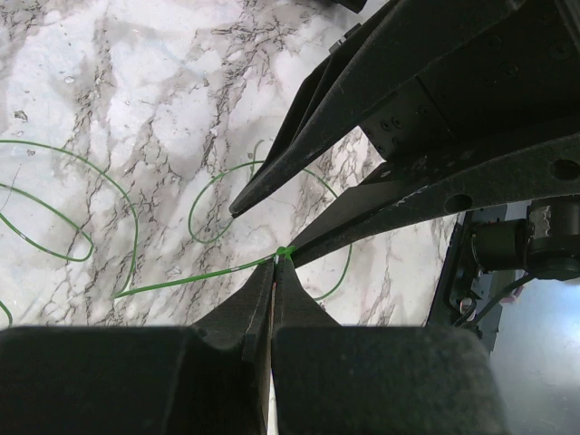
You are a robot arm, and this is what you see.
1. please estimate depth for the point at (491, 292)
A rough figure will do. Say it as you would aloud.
Forty-seven centimetres.
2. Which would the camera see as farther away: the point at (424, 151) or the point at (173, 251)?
The point at (173, 251).
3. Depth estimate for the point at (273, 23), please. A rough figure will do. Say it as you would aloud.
Thirty-six centimetres.
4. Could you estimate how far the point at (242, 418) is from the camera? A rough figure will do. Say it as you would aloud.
Six centimetres.
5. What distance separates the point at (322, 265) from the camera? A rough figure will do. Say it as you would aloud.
Thirty-four centimetres.
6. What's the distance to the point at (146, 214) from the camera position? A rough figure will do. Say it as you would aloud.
Twenty-seven centimetres.
